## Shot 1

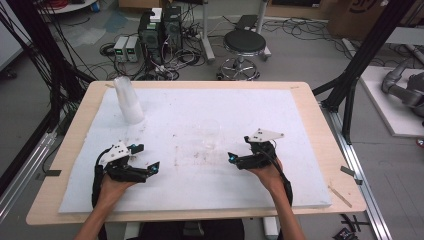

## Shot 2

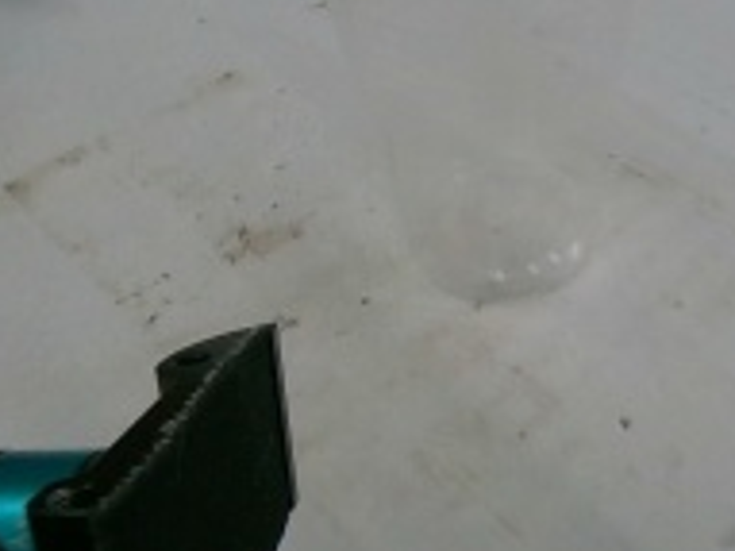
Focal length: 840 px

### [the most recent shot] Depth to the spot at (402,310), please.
The depth is 19.9 cm.

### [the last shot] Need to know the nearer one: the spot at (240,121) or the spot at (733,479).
The nearer one is the spot at (733,479).

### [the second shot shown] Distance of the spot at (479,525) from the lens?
I'd say 15.8 cm.

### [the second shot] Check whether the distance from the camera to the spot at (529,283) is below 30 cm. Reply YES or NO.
YES.

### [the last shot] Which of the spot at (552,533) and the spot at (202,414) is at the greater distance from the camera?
The spot at (552,533), by depth.

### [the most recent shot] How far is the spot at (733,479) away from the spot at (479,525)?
5.1 cm

